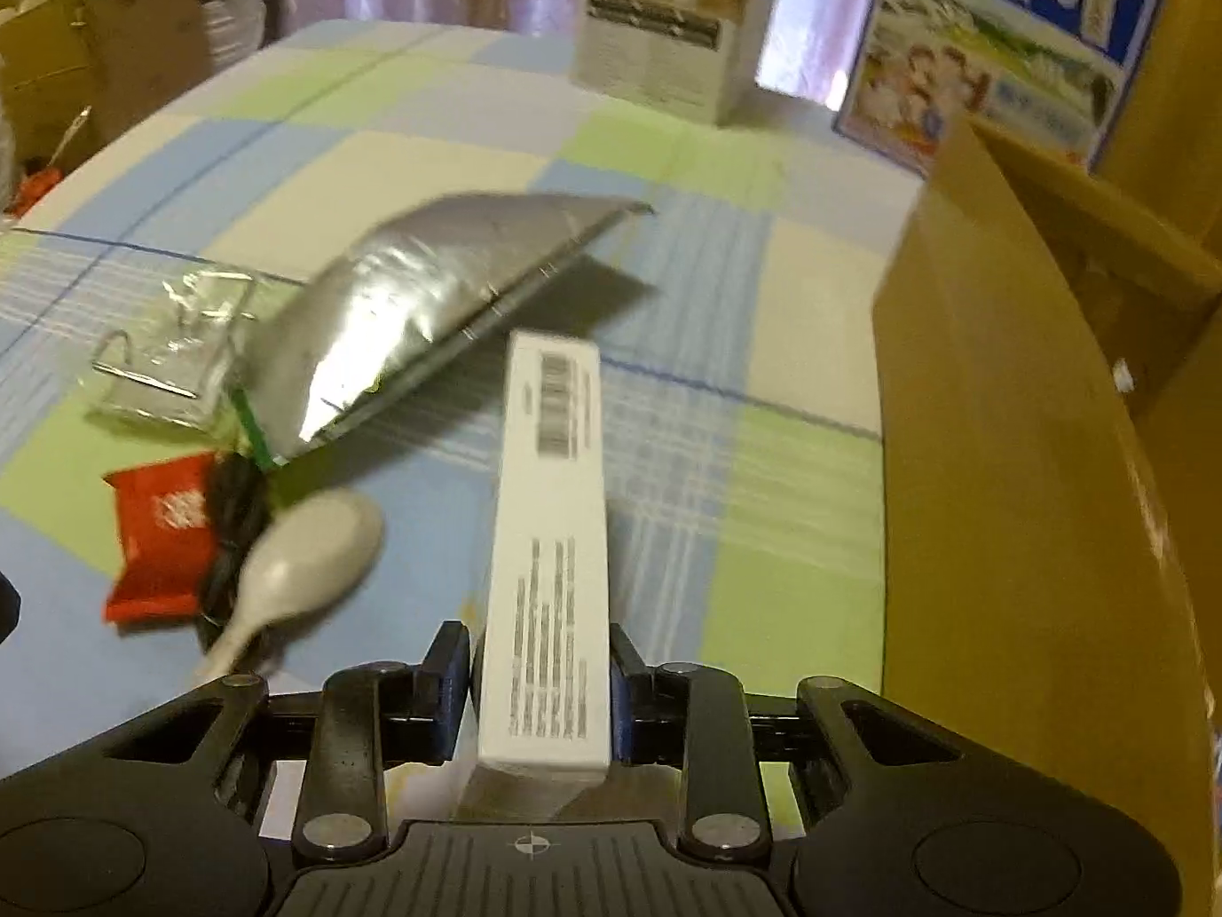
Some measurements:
(1) I'm curious how wide the pill box seen at (551, 541) is.
1: 0.9 inches 2: 1.6 inches
Solution: 1
(2) Between the pill box seen at (551, 541) and the carton seen at (1013, 435), how far is it?
1: 34.4 inches 2: 18.3 inches 3: 5.2 inches 4: 9.7 inches
Solution: 3
(3) Find the distance between the carton seen at (1013, 435) and the camera.
1: 3.1 inches 2: 5.8 inches
Solution: 2
